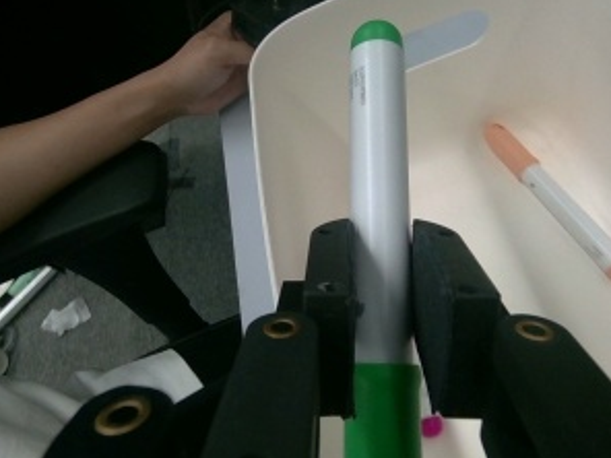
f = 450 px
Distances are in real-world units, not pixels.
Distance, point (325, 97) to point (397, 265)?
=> Roughly 19.8 centimetres.
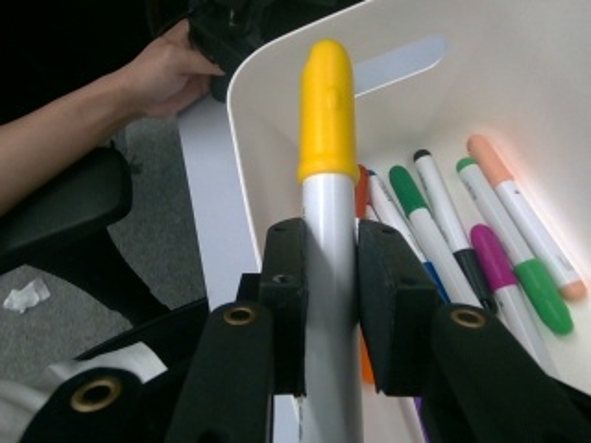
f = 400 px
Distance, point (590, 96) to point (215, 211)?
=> Roughly 27.6 centimetres.
